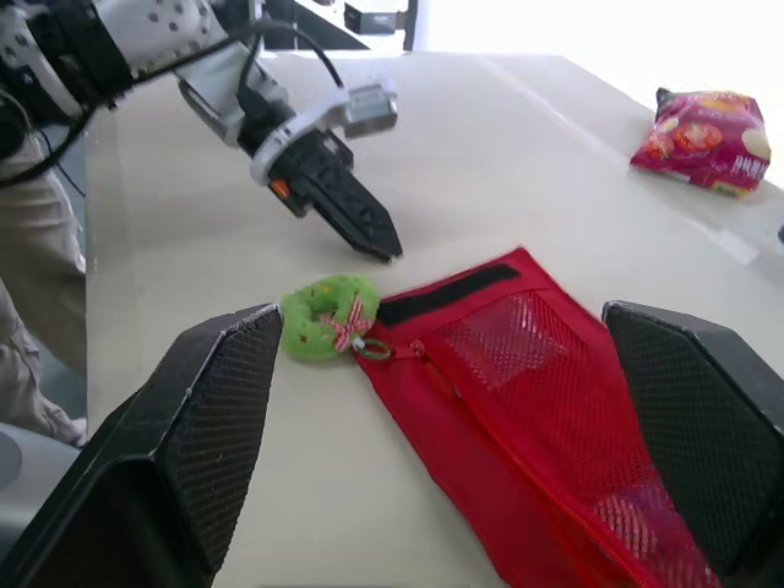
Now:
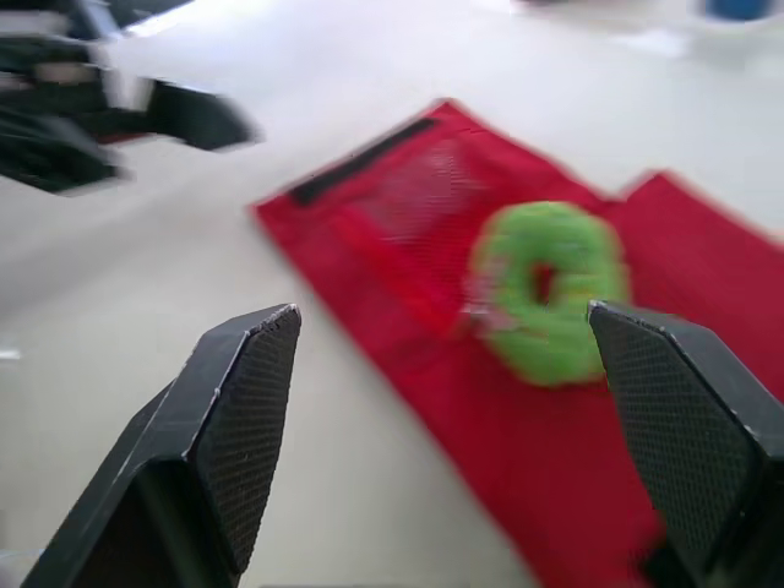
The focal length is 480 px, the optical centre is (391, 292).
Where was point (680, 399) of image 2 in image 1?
on the gripper
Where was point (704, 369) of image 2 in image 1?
on the gripper
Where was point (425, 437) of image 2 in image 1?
[460, 503]
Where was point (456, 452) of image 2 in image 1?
[485, 525]
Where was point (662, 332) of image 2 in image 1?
on the gripper
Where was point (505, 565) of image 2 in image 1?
out of view
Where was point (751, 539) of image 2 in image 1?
on the gripper
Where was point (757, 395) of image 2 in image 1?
on the gripper
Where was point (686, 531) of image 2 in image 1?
on the gripper
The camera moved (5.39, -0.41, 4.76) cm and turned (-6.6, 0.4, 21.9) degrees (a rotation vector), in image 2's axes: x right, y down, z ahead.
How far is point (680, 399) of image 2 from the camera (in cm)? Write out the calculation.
Same point in image 1: it moves with the camera, so can't triangulate
Estimated depth ~ 7.0 cm
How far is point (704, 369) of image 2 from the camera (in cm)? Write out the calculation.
Same point in image 1: it moves with the camera, so can't triangulate
Estimated depth ~ 6.7 cm
